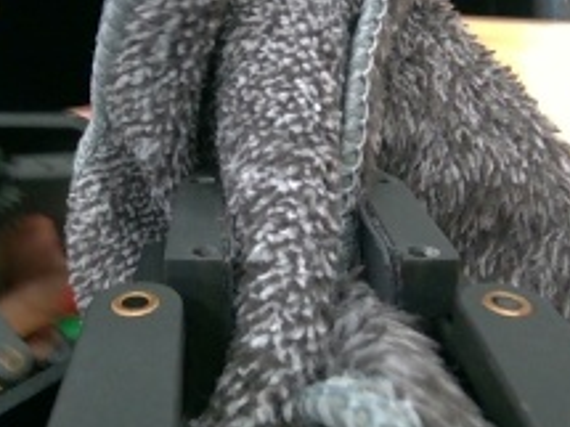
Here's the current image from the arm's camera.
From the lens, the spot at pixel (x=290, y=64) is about ninety-two millimetres away.
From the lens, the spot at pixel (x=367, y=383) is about sixty-nine millimetres away.
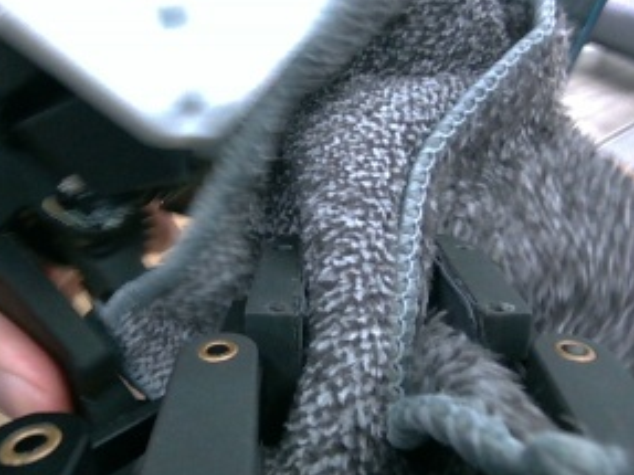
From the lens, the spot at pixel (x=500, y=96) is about ninety-nine millimetres away.
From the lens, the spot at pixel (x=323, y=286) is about eighty millimetres away.
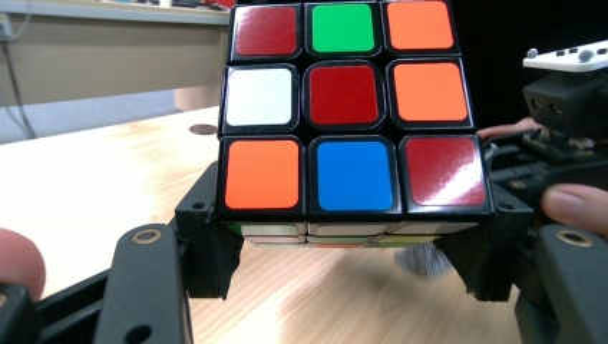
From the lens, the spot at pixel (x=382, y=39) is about eighty millimetres away.
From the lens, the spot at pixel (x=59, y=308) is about sixty-three millimetres away.
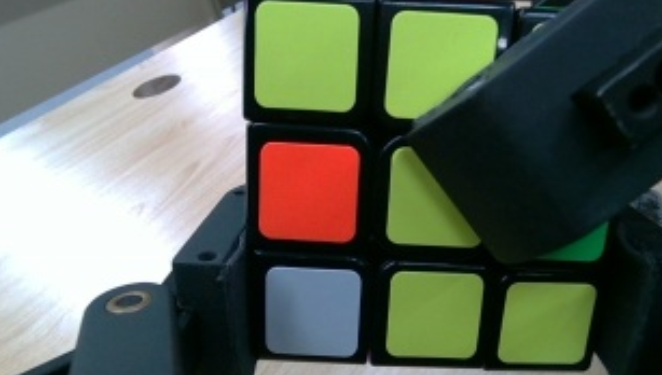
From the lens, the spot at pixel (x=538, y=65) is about seventy-one millimetres away.
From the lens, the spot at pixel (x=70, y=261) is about two hundred eighty-three millimetres away.
